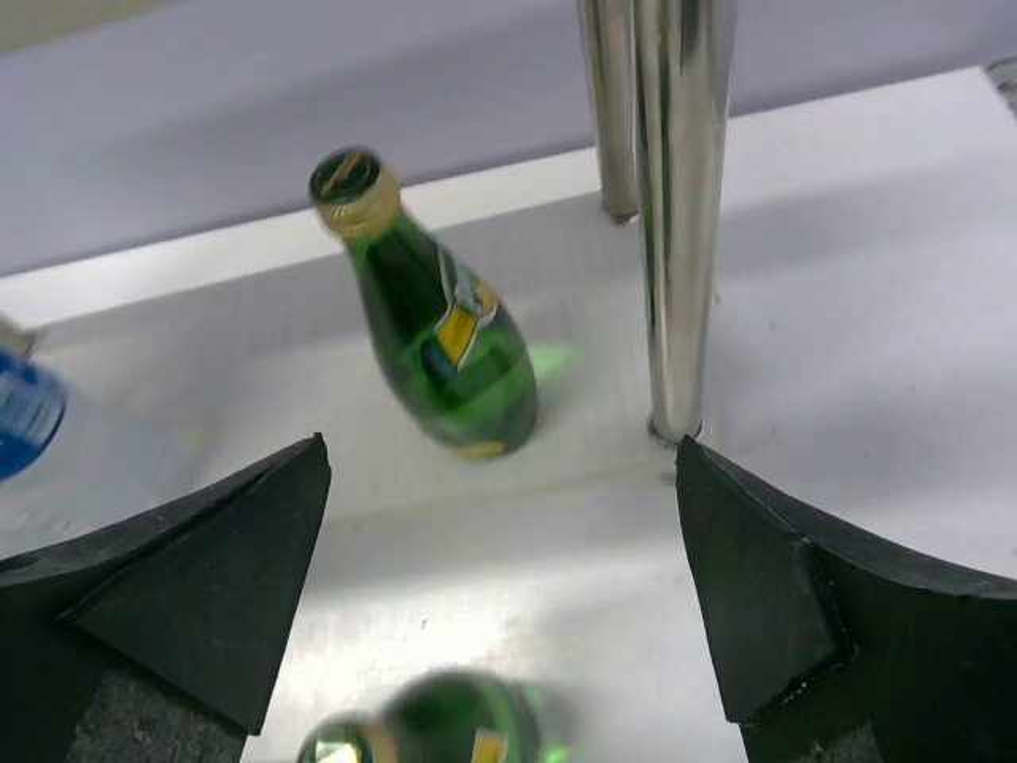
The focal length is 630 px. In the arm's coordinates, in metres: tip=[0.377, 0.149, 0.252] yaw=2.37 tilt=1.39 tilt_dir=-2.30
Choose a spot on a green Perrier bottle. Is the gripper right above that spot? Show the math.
Green Perrier bottle: at (450, 350)
Where the gripper would land: (616, 613)
Error right in the image ≈ -0.042 m
Error up in the image ≈ 0.078 m
Image right, in the arm's axes = (cos(yaw), sin(yaw)) = (cos(2.37), sin(2.37)) = (-0.717, 0.697)
Image up, in the arm's axes = (-sin(yaw), cos(yaw)) = (-0.697, -0.717)
Move = error right × image right + error up × image up = -0.042 × (-0.717, 0.697) + 0.078 × (-0.697, -0.717) = (-0.024, -0.085) m
Target = tip + move = (0.377, 0.149) + (-0.024, -0.085) = (0.353, 0.064) m
Length of the move = √((-0.024)² + (-0.085)²) = 0.088 m
Lined up (within 0.02 m)? 0.088 ≥ 0.02, so no
